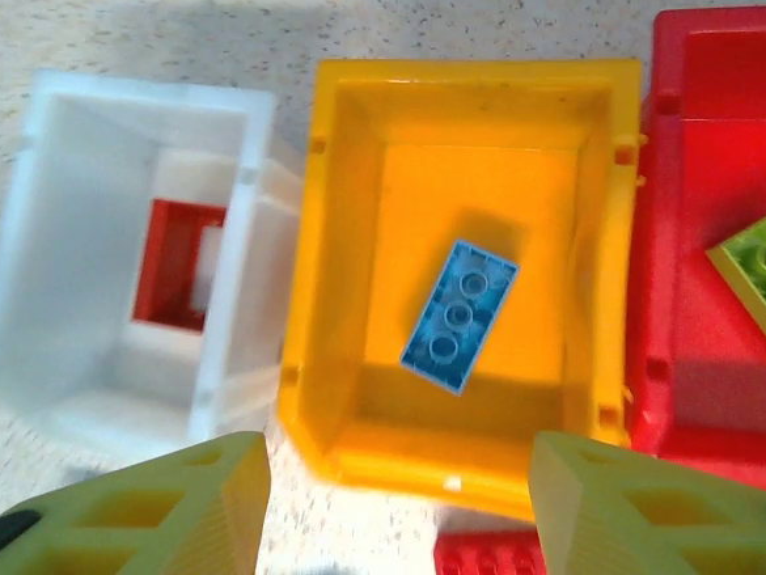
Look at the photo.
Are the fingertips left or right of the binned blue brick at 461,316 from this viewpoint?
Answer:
left
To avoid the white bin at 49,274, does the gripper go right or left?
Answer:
right
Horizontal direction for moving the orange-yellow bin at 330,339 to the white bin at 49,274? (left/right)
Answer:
left
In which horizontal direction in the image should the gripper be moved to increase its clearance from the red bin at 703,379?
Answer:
left
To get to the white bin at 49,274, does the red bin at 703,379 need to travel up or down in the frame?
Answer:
up
